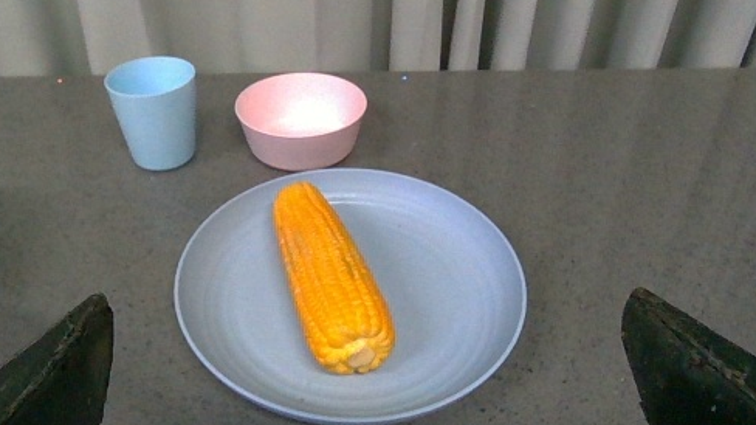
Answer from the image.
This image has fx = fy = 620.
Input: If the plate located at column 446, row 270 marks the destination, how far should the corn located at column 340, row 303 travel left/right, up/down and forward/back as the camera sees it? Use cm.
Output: 7.9 cm right / 0.5 cm up / 8.2 cm forward
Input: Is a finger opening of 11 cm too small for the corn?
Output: no
